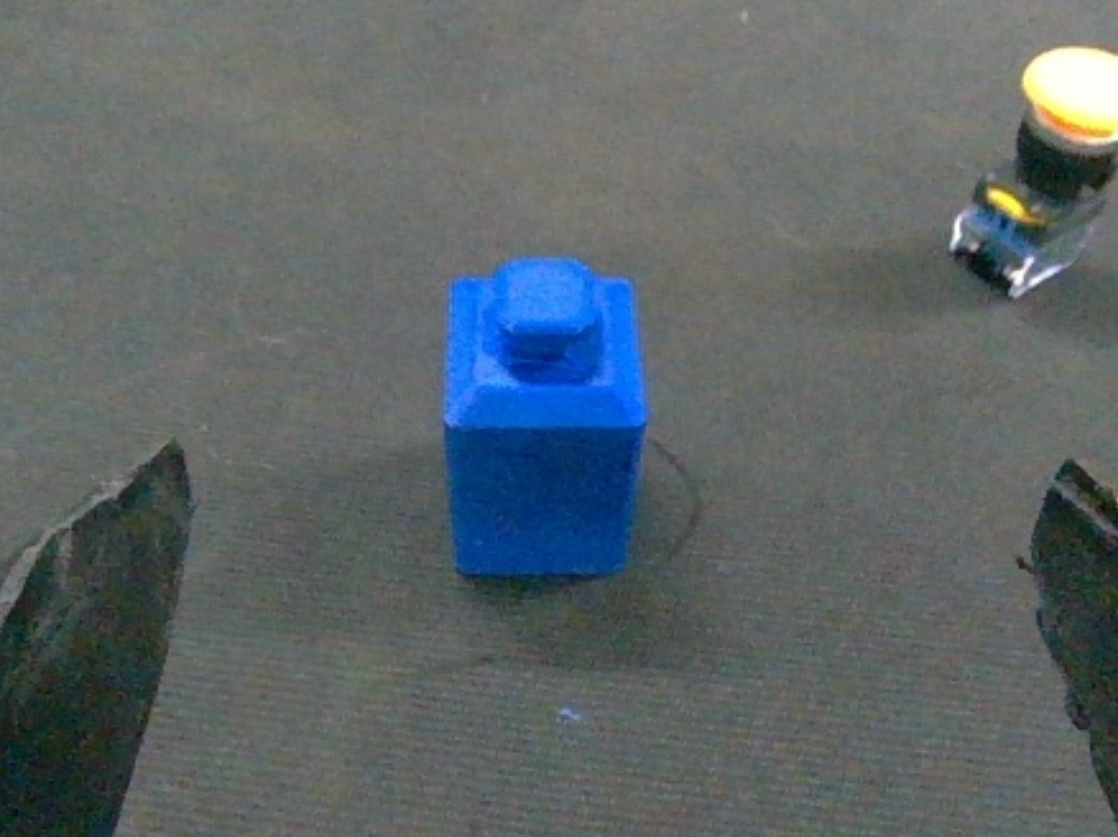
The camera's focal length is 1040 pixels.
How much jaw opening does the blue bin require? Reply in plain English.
A gripper closing on the blue bin needs an opening of about 4.4 cm.
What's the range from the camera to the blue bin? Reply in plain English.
The range from the camera to the blue bin is 23.0 cm.
